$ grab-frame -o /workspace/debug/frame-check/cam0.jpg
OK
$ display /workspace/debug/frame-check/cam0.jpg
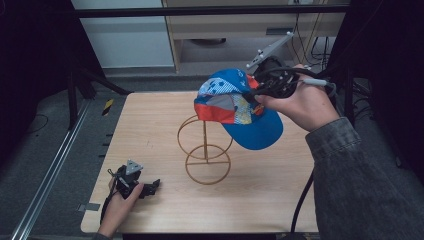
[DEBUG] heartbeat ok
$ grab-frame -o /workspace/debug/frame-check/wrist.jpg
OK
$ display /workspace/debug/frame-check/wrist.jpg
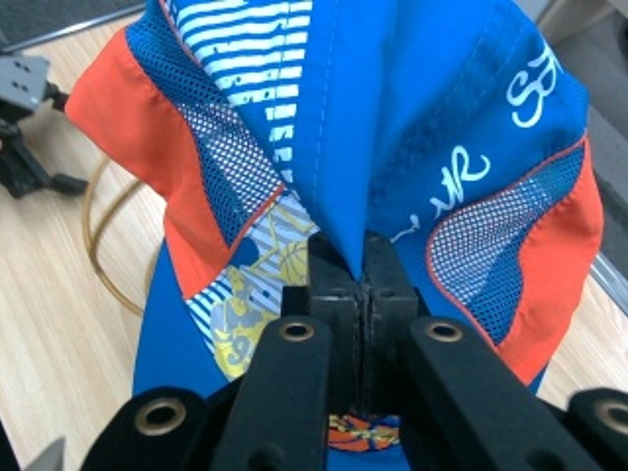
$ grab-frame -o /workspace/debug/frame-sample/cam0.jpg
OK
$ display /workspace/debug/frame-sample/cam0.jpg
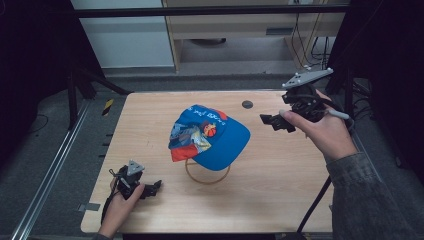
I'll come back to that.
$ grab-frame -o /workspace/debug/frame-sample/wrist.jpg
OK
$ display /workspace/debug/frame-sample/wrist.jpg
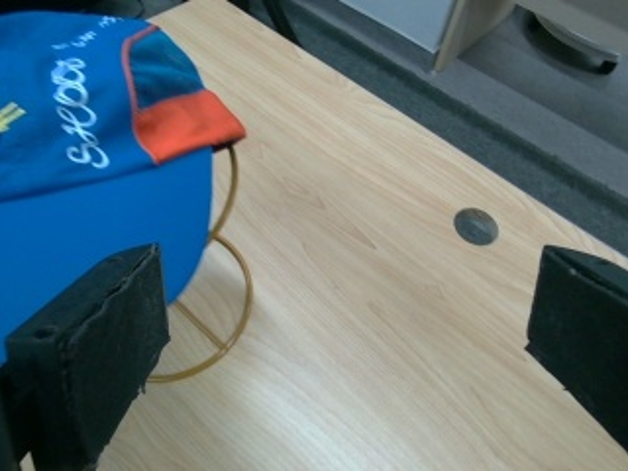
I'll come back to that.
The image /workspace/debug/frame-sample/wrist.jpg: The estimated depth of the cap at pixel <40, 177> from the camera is 16 centimeters.
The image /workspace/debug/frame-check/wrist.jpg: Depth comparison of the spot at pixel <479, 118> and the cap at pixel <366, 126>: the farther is the spot at pixel <479, 118>.
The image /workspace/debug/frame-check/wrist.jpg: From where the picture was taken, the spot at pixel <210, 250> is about 13 centimeters away.
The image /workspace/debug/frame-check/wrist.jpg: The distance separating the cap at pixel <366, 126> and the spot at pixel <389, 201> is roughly 3 centimeters.
